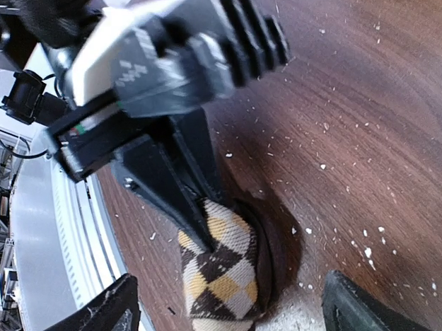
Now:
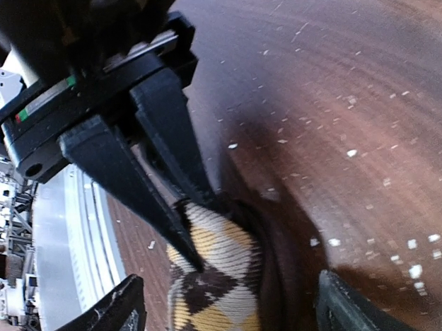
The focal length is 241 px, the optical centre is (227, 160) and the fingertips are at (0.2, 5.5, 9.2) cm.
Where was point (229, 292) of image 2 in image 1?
[236, 264]
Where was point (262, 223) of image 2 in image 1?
[256, 216]
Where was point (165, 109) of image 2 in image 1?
[194, 131]
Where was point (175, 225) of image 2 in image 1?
[197, 215]
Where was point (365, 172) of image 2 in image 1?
[333, 181]
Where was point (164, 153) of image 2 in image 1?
[192, 163]
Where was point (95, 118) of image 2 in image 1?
[145, 136]
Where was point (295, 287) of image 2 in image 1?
[281, 262]
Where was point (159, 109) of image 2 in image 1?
[190, 131]
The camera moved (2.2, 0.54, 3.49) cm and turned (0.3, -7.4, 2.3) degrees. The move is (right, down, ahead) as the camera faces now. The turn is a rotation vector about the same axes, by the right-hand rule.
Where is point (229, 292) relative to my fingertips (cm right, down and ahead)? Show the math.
Same point in image 1: (236, 264)
Lens distortion: significant, but it mostly cancels in the depth
Corrected for the turn = (236, 264) rotated by (-0.3, 7.4, -2.3) degrees = (272, 266)
Disparity in x = 272 - 229 = 43 px
Pixels from centre = 272 - 227 = 45 px
Depth = (focal length * move right - pixels from centre * move ahead) / disparity = (241 * 2.2 - 45 * 3.49) / 43 = (530.2 - 157.05) / 43 = 373.15 / 43 = 8.7 cm
Right of the camera ~ 0.1 cm
Down from the camera ~ 5.3 cm
From the fingertips = (right, down, depth) - fingertips = (0.1, 5.3, 8.7) - (0.2, 5.5, 9.2) = (-0.1, -0.2, -0.5) cm
Would the fingertips close on that exact spot? yes
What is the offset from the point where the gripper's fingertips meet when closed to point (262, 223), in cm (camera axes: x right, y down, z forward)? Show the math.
Same point in image 1: (256, 216)
Lens distortion: small
Corrected for the turn = (256, 216) rotated by (-0.3, 7.4, -2.3) degrees = (291, 217)
Disparity in x = 291 - 262 = 29 px
Pixels from centre = 291 - 227 = 64 px
Depth = (focal length * move right - pixels from centre * move ahead) / disparity = (241 * 2.2 - 64 * 3.49) / 29 = (530.2 - 223.36) / 29 = 306.84 / 29 = 10.6 cm
Right of the camera = (x - centre x) * depth / focal length = (262 - 227) * 10.6 / 241 = 1.5 cm
Down from the camera = (y - centre y) * depth / focal length = (223 - 160) * 10.6 / 241 = 2.8 cm
From the fingertips = (right, down, depth) - fingertips = (1.5, 2.8, 10.6) - (0.2, 5.5, 9.2) = (1.3, -2.7, 1.4) cm
Would the fingertips close on that exact spot? no
